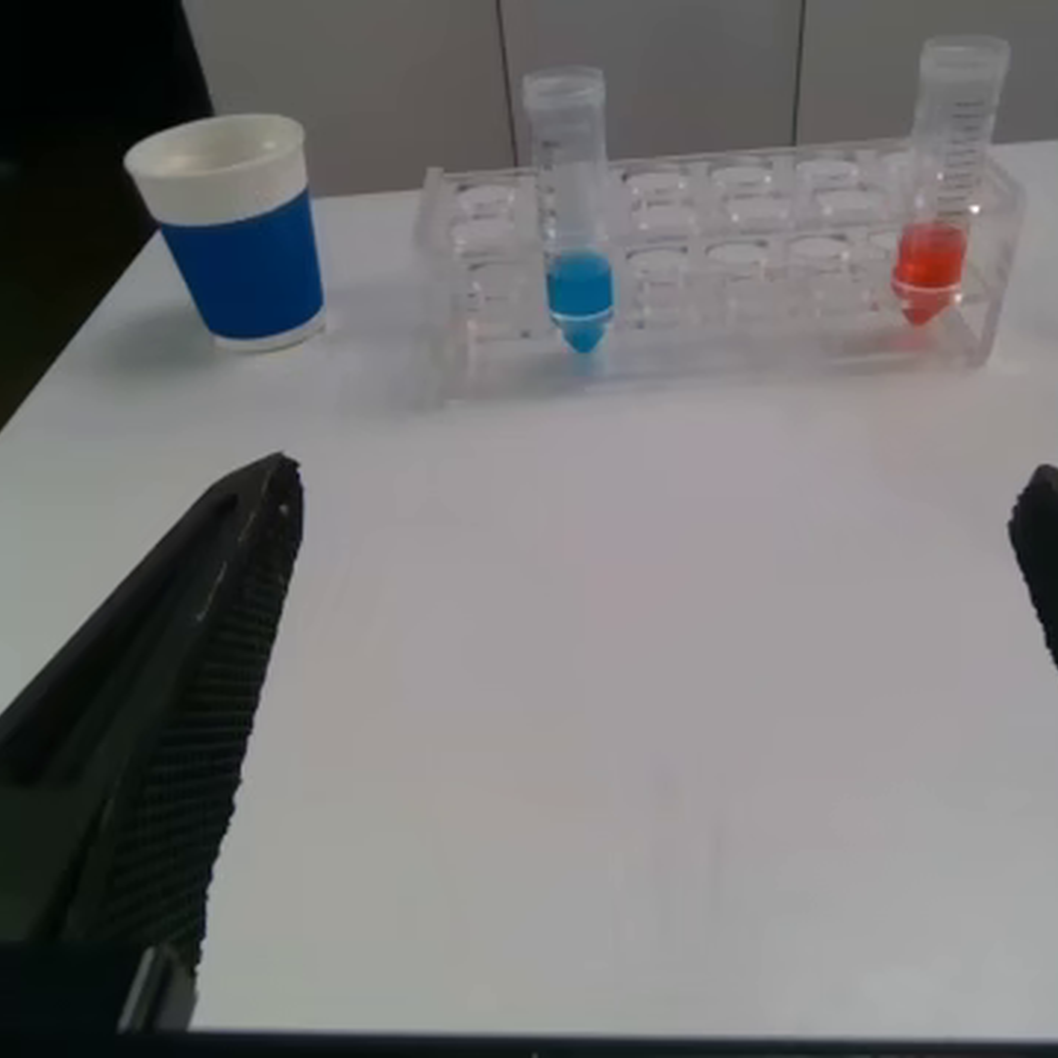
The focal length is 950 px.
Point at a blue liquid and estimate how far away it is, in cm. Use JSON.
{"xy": [580, 295], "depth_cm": 39.5}
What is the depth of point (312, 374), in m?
0.442
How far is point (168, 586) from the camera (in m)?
0.092
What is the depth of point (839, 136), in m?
1.292
